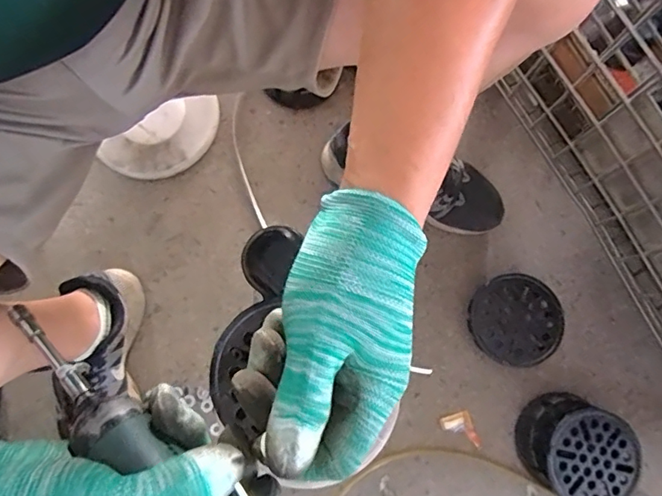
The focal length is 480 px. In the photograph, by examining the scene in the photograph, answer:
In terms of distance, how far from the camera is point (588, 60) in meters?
0.513

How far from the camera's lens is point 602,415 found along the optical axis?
65.3 centimetres

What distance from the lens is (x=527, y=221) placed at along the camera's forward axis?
0.767 meters

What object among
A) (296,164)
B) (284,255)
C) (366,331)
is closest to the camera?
(366,331)

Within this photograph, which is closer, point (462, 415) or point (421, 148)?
point (421, 148)

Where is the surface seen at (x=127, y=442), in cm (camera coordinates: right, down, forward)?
(-10.1, 9.6, 23.5)

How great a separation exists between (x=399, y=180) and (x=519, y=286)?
0.547 meters

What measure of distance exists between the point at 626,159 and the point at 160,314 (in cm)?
65.4

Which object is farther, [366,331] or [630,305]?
[630,305]

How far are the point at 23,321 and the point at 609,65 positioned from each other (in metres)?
0.563

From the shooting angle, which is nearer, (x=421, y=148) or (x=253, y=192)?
(x=421, y=148)

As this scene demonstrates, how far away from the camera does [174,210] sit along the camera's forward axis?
759 millimetres

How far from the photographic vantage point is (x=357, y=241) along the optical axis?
22.7cm

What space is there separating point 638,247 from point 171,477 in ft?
1.776

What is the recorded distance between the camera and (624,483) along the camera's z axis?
2.111 feet

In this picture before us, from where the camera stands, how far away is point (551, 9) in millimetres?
314

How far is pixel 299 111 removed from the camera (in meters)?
0.795

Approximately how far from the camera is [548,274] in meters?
0.744

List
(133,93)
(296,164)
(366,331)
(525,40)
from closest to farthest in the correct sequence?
(366,331) → (525,40) → (133,93) → (296,164)

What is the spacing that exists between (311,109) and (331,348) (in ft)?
2.099

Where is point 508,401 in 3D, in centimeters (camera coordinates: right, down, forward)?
(26.4, 22.8, 70.8)

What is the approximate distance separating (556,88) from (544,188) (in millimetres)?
182

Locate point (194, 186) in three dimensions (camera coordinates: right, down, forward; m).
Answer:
(-0.221, -0.099, 0.768)
